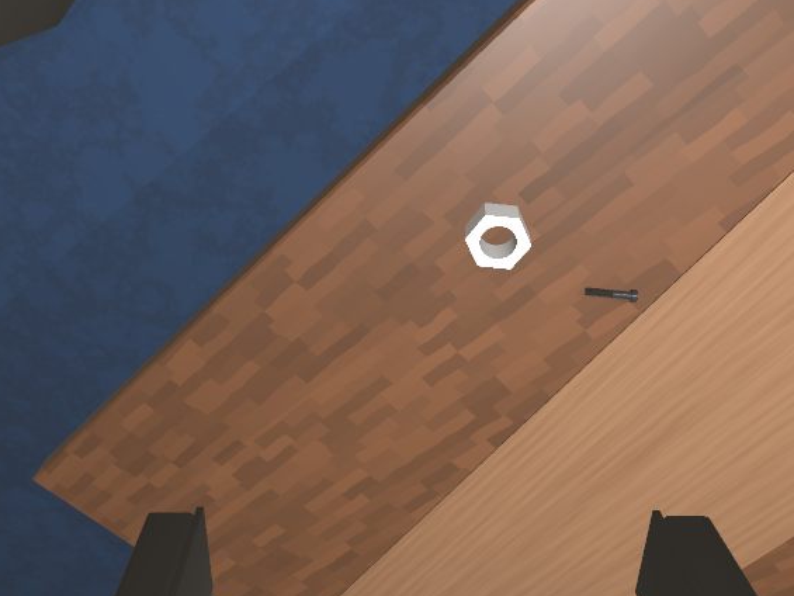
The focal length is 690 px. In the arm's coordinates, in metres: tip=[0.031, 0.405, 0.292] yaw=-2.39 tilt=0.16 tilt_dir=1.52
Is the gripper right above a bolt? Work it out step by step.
Bolt: pixel (613, 294)
Spot straight below the gripper: (450, 92)
Error right in the picture ~ 0.102 m
Error up in the picture ~ -0.115 m
Picture right, in the arm's axes = (cos(yaw), sin(yaw)) = (cos(-2.39), sin(-2.39)) = (-0.731, -0.683)
Picture up, in the arm's axes = (-sin(yaw), cos(yaw)) = (0.683, -0.731)
Move = error right * picture right + error up * picture up = 0.102 * (-0.731, -0.683) + (-0.115) * (0.683, -0.731) = (-0.153, 0.014) m
Target = tip + move = (0.031, 0.405) + (-0.153, 0.014) = (-0.122, 0.419) m
Length of the move = sqrt((-0.153)**2 + 0.014**2) = 0.154 m
Lined up (within 0.02 m)? 0.154 >= 0.02, so no
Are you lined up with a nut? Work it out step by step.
Nut: pixel (503, 250)
Spot straight below the gripper: (450, 92)
Error right in the picture ~ 0.036 m
Error up in the picture ~ -0.089 m
Picture right, in the arm's axes = (cos(yaw), sin(yaw)) = (cos(-2.39), sin(-2.39)) = (-0.731, -0.683)
Picture up, in the arm's axes = (-sin(yaw), cos(yaw)) = (0.683, -0.731)
Move = error right * picture right + error up * picture up = 0.036 * (-0.731, -0.683) + (-0.089) * (0.683, -0.731) = (-0.087, 0.040) m
Target = tip + move = (0.031, 0.405) + (-0.087, 0.040) = (-0.056, 0.445) m
Length of the move = sqrt((-0.087)**2 + 0.040**2) = 0.096 m
Lined up (within 0.02 m)? 0.096 >= 0.02, so no
